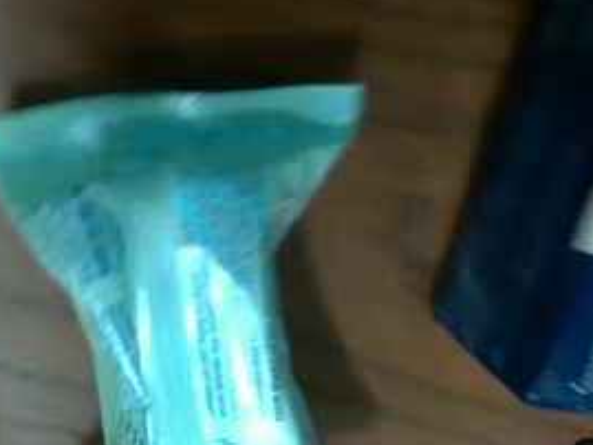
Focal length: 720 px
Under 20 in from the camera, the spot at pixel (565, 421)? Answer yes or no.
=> yes
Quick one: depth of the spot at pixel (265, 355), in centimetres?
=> Approximately 15.9 cm.
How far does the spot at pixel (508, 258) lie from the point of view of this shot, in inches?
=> 7.1 in from the camera.
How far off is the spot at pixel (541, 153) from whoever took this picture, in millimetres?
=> That's 176 mm.
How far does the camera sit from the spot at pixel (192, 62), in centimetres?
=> It's about 17.3 cm away.
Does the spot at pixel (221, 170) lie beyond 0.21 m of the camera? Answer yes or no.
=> no
